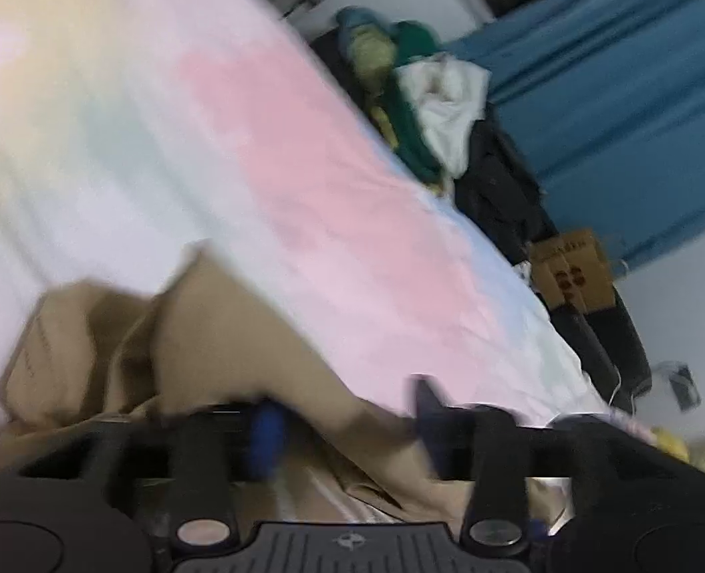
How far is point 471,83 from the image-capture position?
4.265ft

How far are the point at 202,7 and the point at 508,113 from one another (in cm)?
155.3

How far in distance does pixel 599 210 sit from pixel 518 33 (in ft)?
2.772

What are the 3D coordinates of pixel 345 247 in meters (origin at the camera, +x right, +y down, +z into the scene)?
(-0.005, -0.028, 0.356)

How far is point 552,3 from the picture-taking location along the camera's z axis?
4.451 feet

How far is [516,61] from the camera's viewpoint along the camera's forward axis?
1.505 m

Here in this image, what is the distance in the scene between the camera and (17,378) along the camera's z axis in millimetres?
126

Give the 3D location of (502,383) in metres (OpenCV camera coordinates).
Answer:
(0.150, 0.098, 0.480)

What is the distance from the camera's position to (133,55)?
24.2 centimetres

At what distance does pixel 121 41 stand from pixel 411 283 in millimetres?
292

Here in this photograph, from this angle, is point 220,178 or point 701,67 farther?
point 701,67

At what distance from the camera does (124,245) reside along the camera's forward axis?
7.58 inches

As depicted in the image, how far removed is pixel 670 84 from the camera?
151.0cm

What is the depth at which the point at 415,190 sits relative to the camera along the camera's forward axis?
0.519 metres

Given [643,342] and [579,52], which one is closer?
[579,52]

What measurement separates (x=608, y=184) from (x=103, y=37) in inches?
78.88

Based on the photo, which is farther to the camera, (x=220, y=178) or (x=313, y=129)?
(x=313, y=129)

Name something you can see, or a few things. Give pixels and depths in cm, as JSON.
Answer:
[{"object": "bed", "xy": [12, 69], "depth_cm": 16.5}]
